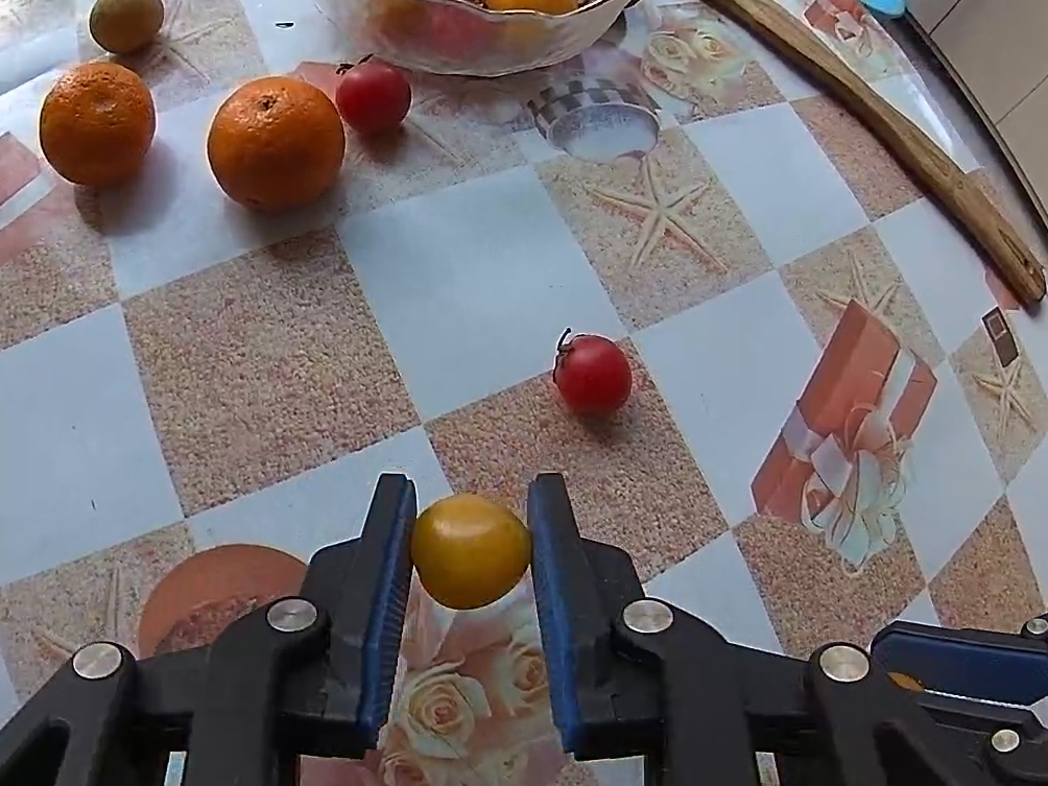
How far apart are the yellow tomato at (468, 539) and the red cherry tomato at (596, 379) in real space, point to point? The estimated distance from the red cherry tomato at (596, 379) to the yellow tomato at (468, 539) is 65 mm.
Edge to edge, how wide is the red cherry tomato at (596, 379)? The real width of the red cherry tomato at (596, 379) is roughly 21 mm.
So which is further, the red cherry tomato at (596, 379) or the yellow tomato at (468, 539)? Depth comparison of the red cherry tomato at (596, 379) and the yellow tomato at (468, 539): the farther is the red cherry tomato.
